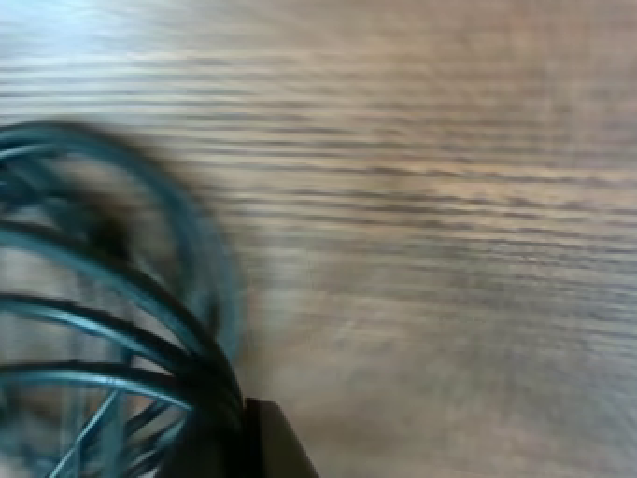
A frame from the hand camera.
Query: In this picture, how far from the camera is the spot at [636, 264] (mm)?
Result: 124 mm.
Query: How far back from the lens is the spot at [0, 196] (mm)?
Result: 138 mm.
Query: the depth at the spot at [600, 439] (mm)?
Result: 141 mm.
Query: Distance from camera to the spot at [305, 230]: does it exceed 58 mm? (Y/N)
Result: Y.
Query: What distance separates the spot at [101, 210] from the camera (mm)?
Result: 136 mm.
